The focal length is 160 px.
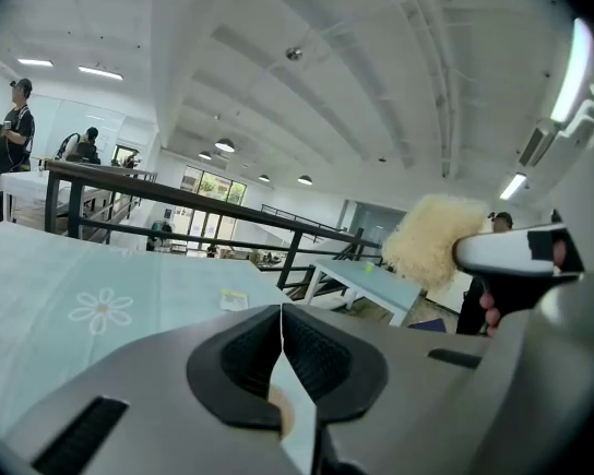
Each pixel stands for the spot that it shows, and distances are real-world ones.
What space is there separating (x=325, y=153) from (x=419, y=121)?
3433 mm

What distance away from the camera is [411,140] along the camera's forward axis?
3126mm

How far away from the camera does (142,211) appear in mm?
2712

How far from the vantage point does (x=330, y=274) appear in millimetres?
1283

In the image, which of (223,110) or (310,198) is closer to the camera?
(223,110)

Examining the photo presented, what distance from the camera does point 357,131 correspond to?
3.689 metres

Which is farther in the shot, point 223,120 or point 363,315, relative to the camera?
point 223,120

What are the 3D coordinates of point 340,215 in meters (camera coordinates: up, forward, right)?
(0.763, 5.735, 1.533)

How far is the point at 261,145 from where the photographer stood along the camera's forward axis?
5.532 m

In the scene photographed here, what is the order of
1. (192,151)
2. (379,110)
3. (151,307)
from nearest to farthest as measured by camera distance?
(151,307) < (379,110) < (192,151)

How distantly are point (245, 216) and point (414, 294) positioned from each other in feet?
4.782

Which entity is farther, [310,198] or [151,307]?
[310,198]

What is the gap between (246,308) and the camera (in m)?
0.465

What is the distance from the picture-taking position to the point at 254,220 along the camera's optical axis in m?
0.983

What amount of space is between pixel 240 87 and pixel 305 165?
13.536ft

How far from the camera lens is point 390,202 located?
186.13 inches

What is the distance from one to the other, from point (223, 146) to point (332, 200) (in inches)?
161.14

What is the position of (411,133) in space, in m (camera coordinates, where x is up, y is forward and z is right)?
(2.229, 2.890, 2.586)

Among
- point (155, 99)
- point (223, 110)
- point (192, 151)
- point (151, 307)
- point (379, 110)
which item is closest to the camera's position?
point (151, 307)

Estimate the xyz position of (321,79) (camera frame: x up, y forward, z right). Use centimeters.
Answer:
(287.0, 225.0, 52.4)

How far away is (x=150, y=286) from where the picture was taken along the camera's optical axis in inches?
13.98

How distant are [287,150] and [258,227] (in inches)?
139.34

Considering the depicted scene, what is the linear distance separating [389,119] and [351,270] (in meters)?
3.281
